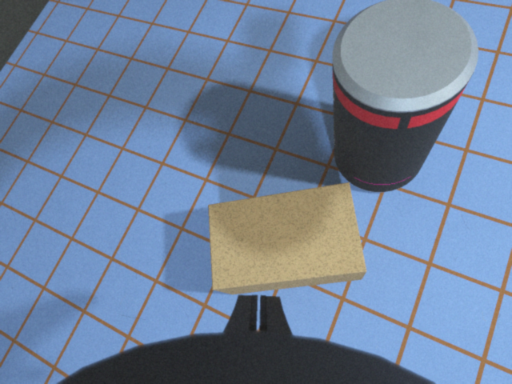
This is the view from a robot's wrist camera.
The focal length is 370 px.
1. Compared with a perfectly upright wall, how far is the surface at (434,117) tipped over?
0°.
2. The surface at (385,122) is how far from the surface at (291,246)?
9.3 cm.
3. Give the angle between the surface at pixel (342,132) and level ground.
90°.
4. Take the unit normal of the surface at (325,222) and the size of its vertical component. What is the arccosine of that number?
0°.
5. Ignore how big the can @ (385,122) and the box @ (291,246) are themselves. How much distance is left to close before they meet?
1.4 cm.
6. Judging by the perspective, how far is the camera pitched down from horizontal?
67°.
